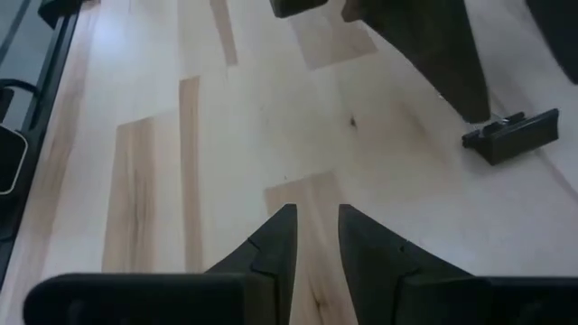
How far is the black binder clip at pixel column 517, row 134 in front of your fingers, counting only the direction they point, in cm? 3.3 cm.
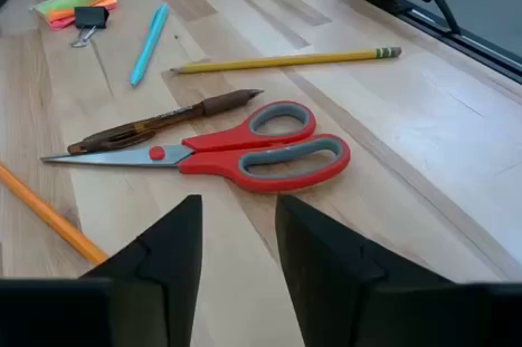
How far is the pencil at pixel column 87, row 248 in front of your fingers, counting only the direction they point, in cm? 6.7 cm.
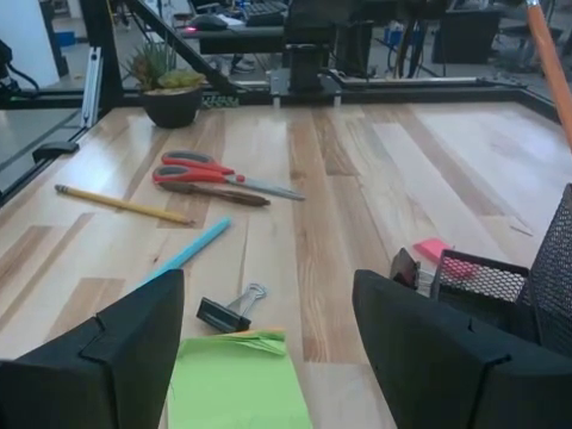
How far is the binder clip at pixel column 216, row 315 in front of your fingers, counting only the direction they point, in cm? 12.7 cm.
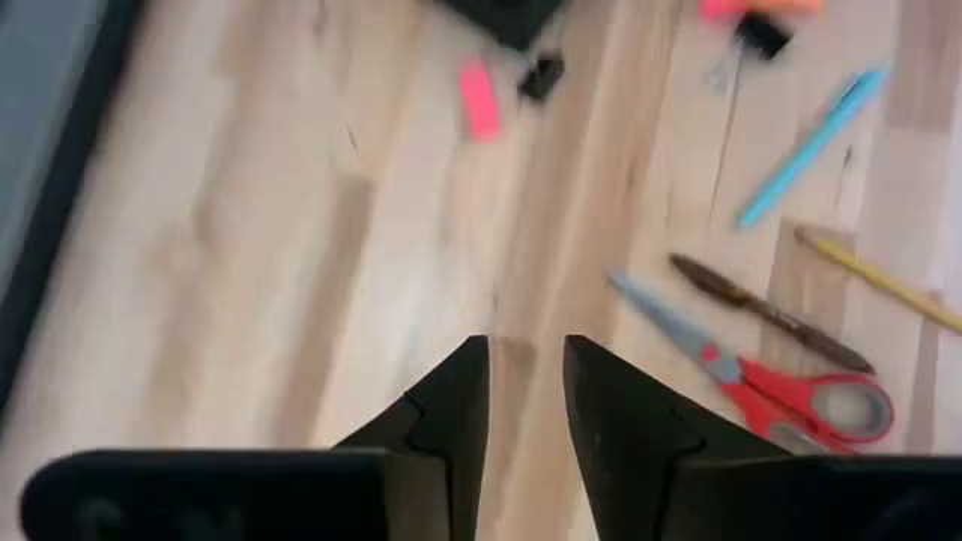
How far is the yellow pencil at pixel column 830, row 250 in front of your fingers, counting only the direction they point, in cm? 19.4 cm.
